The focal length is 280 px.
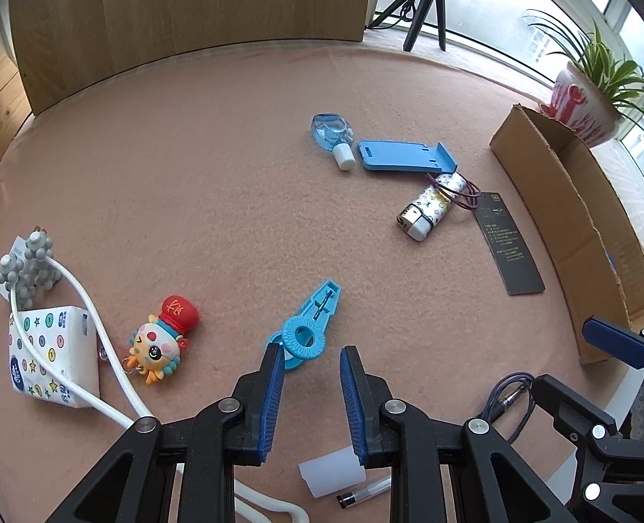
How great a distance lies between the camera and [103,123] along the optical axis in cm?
20.1

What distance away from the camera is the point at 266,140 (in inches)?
7.96

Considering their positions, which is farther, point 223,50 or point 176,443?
point 223,50

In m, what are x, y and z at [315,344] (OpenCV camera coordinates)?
(-0.003, 0.035, 0.116)

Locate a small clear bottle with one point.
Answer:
(332, 133)

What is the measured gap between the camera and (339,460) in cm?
10.9

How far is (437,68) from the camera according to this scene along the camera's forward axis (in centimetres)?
33.3

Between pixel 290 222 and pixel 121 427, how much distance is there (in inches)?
6.38

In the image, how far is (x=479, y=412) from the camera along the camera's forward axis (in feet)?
0.444

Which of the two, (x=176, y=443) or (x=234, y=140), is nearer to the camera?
(x=176, y=443)

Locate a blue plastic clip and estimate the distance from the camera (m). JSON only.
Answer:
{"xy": [309, 328], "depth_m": 0.119}

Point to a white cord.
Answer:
(98, 328)

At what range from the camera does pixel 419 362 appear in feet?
0.476

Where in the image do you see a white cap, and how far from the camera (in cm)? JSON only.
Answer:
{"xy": [331, 473], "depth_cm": 10.4}

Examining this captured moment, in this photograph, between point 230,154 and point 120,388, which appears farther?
point 230,154

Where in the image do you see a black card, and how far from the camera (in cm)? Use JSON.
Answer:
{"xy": [508, 244], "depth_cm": 19.4}

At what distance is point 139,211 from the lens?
0.162 m

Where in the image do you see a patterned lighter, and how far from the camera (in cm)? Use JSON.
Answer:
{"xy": [431, 205], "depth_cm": 18.2}

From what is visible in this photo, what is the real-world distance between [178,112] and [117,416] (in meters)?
0.250

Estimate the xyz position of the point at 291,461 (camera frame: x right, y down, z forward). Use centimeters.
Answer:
(-1.5, 10.1, 11.4)

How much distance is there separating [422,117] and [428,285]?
189 millimetres

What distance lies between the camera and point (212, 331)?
0.138 meters

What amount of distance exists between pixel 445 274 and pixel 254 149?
0.164 metres
